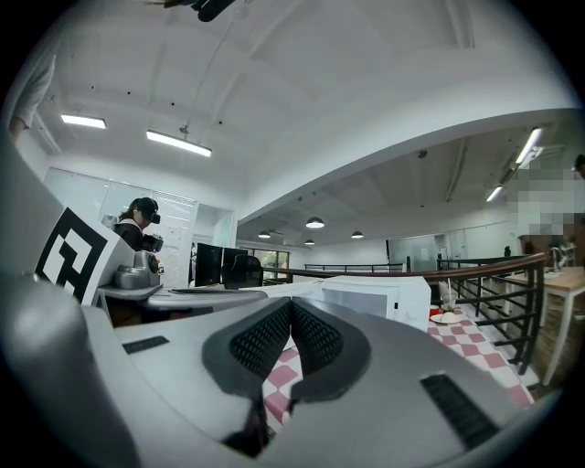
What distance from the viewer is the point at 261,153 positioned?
3167mm

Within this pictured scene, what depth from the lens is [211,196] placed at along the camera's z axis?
317.3 cm

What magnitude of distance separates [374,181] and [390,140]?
3.125 m

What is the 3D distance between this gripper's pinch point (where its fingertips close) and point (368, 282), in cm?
49.5

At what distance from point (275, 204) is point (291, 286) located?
2.213 m

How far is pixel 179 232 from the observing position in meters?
2.587

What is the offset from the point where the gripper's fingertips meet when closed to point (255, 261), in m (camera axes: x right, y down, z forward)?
(-0.424, 0.299, 1.407)

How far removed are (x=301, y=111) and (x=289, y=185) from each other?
5.053 ft

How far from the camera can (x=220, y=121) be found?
7.285 ft

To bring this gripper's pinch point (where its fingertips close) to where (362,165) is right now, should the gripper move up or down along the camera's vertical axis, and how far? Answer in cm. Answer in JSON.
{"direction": "up", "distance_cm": 78.8}

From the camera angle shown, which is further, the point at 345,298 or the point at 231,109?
the point at 231,109

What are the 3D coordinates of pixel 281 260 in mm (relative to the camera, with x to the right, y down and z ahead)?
(-610, 1435, 6664)

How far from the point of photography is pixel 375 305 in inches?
24.28

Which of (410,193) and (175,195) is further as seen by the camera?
(410,193)

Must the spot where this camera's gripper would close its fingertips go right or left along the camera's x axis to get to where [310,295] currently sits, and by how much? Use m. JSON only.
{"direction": "right", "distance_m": 0.078}

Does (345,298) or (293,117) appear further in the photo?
(293,117)

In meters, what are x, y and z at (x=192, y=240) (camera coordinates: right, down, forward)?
(-2.322, 0.231, 2.763)

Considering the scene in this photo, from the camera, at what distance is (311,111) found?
2079 mm

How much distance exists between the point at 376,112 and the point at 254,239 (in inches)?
232.16

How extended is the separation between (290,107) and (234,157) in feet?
6.325

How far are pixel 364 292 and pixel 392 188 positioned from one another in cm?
483.6

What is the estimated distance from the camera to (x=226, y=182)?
3466 millimetres

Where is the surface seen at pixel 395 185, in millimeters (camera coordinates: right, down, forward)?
(3212, -1445, 3674)

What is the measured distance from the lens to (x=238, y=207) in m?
3.627

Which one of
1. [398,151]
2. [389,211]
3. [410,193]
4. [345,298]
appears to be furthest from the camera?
[389,211]

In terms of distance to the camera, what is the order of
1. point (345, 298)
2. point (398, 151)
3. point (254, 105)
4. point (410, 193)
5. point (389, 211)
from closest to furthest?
1. point (345, 298)
2. point (398, 151)
3. point (254, 105)
4. point (410, 193)
5. point (389, 211)

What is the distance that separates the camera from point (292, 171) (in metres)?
2.178
